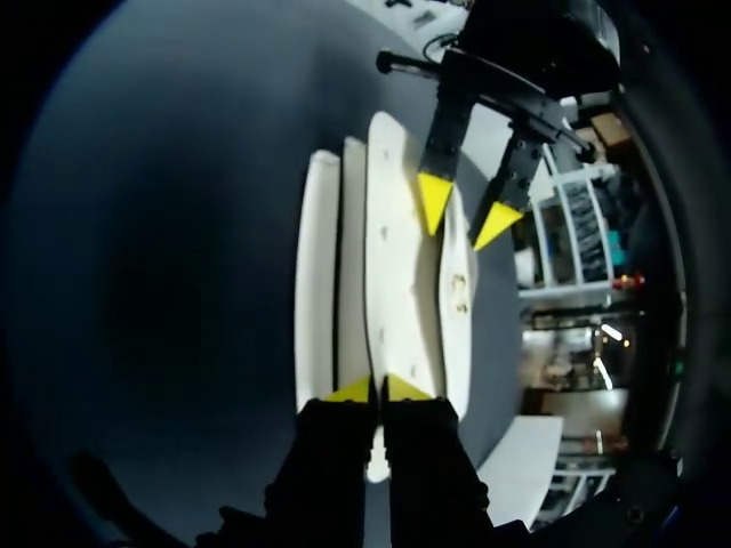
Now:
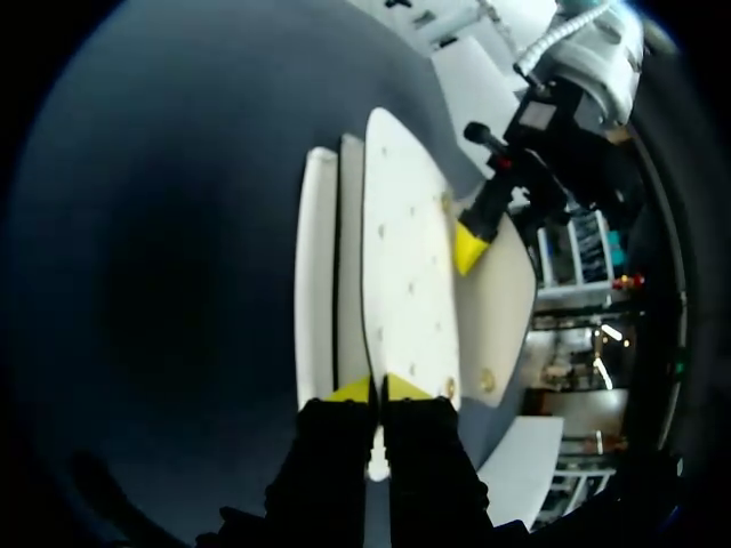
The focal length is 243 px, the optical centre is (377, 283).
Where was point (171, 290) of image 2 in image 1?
[174, 293]
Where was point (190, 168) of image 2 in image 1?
[192, 171]
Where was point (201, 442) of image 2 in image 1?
[204, 442]
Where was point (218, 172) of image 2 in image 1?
[220, 176]
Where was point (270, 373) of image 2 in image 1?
[272, 375]
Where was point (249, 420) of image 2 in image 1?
[252, 421]
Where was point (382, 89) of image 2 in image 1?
[383, 92]
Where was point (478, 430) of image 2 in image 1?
[477, 430]
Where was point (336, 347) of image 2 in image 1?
[337, 349]
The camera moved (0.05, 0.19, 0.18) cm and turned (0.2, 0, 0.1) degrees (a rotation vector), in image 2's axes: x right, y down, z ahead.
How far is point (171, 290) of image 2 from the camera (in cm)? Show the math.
In image 1: (174, 293)
Lens distortion: too large to triangulate
Depth ≈ 8.4 cm
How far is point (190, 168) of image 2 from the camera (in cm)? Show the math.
In image 1: (192, 171)
Lens distortion: too large to triangulate
Depth ≈ 9.0 cm
